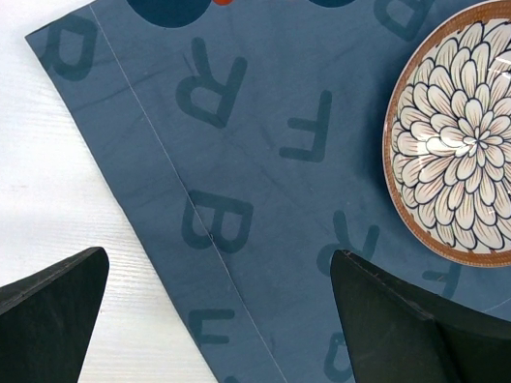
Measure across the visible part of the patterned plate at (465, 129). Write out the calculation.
Real span ≈ 19.1 cm
Edge pixels: (465, 10), (465, 263)
Apparent span = 263 - 10 = 253 px
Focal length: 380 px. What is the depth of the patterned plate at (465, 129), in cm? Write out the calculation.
Distance from the camera = focal length * real span / apparent span = 380 * 19.1 / 253 = 28.7 cm
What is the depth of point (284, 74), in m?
0.292
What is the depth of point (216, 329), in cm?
31.5
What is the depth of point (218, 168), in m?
0.295
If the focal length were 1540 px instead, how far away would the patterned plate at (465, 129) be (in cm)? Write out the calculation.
Distance from the camera = focal length * real span / apparent span = 1540 * 19.1 / 253 = 116.3 cm
